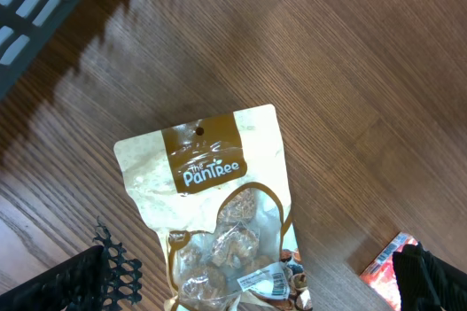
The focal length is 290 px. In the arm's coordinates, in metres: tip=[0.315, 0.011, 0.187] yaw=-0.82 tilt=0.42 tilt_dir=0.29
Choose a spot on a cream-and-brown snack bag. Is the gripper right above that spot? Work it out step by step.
Cream-and-brown snack bag: at (206, 204)
Spot straight below the gripper: (216, 181)
Gap right in the image ≈ -0.009 m
Gap up in the image ≈ -0.022 m
Image right, in the arm's axes = (cos(yaw), sin(yaw)) = (cos(-0.82), sin(-0.82)) = (0.682, -0.731)
Image up, in the arm's axes = (-sin(yaw), cos(yaw)) = (0.731, 0.682)
Move = gap right × image right + gap up × image up = -0.009 × (0.682, -0.731) + (-0.022) × (0.731, 0.682) = (-0.022, -0.008) m
Goal = tip + move = (0.315, 0.011) + (-0.022, -0.008) = (0.293, 0.003) m
Length of the move = √((-0.022)² + (-0.008)²) = 0.023 m
Lined up (within 0.02 m)? 0.023 ≥ 0.02, so no
